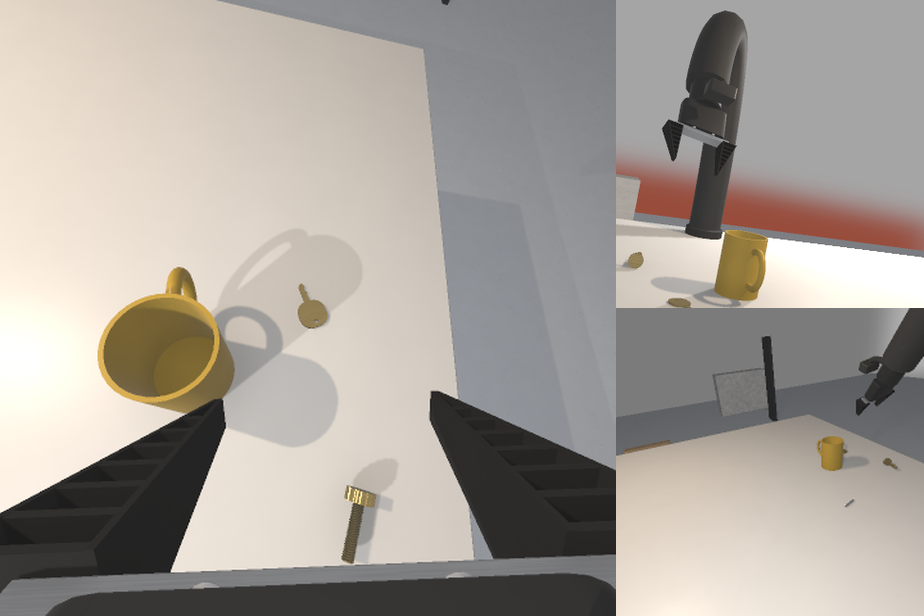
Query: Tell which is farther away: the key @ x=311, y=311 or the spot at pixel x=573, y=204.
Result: the spot at pixel x=573, y=204
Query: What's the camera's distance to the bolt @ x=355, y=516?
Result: 237mm
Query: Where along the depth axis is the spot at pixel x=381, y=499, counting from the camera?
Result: 256mm
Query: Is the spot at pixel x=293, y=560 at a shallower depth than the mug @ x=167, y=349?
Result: yep
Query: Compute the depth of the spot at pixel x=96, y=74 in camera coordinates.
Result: 399mm
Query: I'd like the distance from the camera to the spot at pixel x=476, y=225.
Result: 1189mm
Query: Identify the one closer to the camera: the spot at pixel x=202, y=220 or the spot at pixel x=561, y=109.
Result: the spot at pixel x=202, y=220
